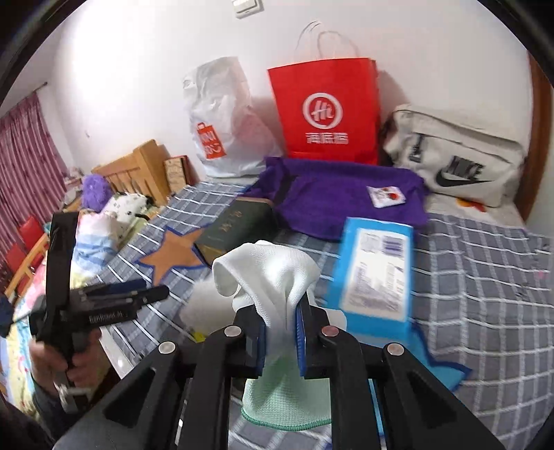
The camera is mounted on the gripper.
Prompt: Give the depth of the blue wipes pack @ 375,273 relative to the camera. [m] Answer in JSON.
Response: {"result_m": 0.205}

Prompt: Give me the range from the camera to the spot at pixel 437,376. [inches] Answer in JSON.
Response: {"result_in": 5.5}

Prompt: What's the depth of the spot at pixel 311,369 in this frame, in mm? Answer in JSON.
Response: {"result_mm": 65}

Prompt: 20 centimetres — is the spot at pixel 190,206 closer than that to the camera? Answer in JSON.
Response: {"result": false}

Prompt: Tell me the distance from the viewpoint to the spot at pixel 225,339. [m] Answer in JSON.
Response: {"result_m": 0.073}

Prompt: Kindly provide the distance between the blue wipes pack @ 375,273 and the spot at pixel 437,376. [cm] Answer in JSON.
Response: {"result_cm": 14.2}

